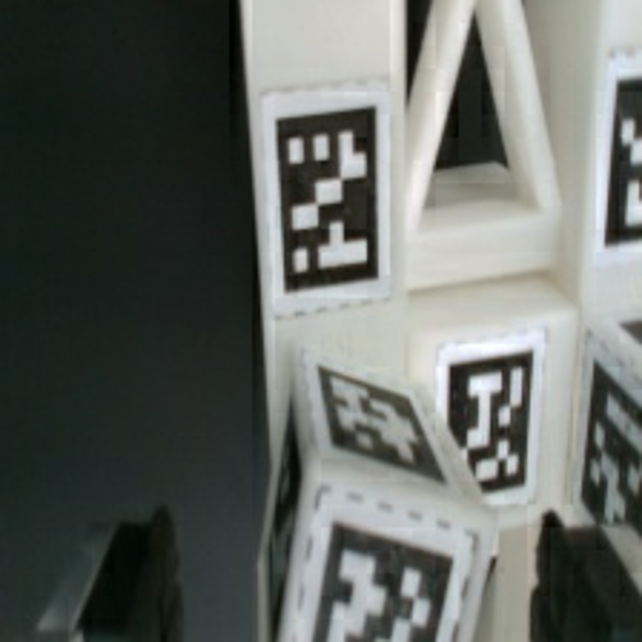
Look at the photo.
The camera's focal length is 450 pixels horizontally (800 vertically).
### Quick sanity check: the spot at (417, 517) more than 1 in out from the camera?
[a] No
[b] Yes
[b] Yes

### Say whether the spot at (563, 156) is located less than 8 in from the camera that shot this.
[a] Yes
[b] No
[a] Yes

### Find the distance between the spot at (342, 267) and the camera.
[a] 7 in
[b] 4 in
[b] 4 in

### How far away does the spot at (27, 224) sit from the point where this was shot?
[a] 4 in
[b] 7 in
[b] 7 in

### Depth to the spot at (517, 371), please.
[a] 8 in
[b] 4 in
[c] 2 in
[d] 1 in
[b] 4 in

